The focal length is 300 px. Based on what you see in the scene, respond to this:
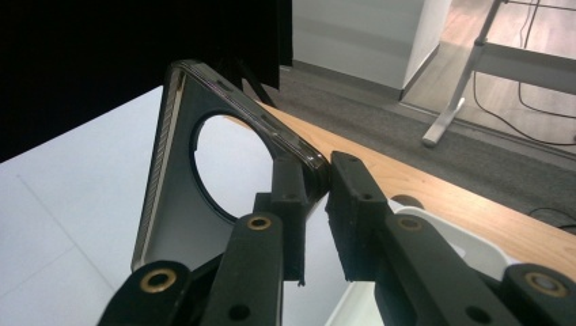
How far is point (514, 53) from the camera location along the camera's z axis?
4.331 feet

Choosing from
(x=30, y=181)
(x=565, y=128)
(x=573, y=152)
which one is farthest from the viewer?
(x=565, y=128)

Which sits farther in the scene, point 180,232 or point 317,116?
point 317,116

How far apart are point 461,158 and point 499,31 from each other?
154.1 cm

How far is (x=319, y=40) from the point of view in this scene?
1.82m

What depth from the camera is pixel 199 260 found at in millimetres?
165

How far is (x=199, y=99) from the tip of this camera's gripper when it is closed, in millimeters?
53

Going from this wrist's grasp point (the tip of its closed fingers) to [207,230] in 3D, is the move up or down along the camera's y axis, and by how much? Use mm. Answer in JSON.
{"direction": "down", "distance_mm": 28}

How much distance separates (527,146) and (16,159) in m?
1.89

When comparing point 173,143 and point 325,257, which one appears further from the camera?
point 325,257

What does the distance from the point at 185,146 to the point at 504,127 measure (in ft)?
6.03

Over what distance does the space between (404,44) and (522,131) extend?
0.75m

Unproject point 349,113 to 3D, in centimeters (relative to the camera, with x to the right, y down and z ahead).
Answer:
(35.3, -27.8, 167.4)

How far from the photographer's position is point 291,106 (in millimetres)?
1749

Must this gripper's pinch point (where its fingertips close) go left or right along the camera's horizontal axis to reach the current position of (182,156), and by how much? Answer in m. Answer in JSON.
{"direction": "left", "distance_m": 0.058}

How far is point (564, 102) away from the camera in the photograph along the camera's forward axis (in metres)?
1.67

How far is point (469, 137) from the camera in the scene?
1491 millimetres

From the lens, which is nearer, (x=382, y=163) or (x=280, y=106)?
(x=382, y=163)

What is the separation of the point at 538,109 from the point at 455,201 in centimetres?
170.9

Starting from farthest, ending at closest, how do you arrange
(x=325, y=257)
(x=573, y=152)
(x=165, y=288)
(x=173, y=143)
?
(x=573, y=152) → (x=325, y=257) → (x=173, y=143) → (x=165, y=288)

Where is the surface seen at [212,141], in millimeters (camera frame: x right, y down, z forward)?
(-127, -35, 503)

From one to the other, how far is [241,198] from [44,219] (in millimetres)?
267

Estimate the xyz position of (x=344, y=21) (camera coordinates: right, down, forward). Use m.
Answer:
(0.318, -0.791, 1.644)

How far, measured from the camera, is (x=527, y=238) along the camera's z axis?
0.37 meters

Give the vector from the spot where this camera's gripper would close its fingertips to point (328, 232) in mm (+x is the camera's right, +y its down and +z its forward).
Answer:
(42, 81, 257)

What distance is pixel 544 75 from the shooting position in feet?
4.27

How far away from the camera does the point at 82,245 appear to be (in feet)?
1.21
